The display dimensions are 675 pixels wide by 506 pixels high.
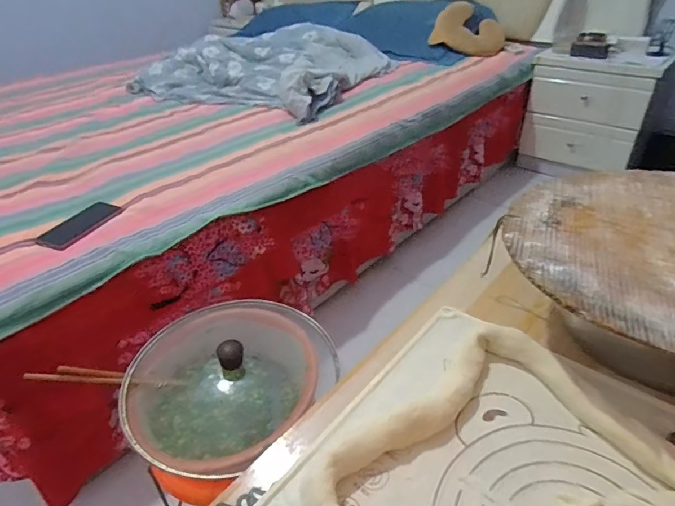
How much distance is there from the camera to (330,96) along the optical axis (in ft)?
4.644

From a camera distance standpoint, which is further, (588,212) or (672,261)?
(588,212)

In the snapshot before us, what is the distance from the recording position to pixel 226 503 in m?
0.420

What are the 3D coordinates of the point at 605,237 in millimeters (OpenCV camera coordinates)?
(303, -18, 504)

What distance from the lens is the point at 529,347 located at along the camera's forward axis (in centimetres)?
50.1

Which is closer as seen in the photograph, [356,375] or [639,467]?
[639,467]

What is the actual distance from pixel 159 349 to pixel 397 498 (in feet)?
1.569

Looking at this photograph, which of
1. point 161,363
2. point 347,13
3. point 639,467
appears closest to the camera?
point 639,467

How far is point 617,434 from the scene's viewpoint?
42.8 centimetres

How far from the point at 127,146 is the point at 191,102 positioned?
371mm

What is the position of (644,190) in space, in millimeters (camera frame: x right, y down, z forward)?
(404, -83, 585)

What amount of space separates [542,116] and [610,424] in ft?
5.649

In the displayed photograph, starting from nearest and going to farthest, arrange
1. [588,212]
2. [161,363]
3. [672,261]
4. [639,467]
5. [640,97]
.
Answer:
[639,467], [672,261], [588,212], [161,363], [640,97]

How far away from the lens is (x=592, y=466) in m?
0.418

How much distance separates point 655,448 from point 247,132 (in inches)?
47.40

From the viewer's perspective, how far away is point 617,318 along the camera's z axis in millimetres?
400

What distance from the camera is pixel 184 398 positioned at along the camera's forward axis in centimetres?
72.5

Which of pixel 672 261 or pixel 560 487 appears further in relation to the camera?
pixel 672 261

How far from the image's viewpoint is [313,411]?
0.497 metres

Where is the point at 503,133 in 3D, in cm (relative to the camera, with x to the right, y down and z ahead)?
(68.6, -49.6, 184.4)

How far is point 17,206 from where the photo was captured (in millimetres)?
1007

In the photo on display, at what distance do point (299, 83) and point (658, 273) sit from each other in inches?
44.28

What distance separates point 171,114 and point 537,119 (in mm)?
1464
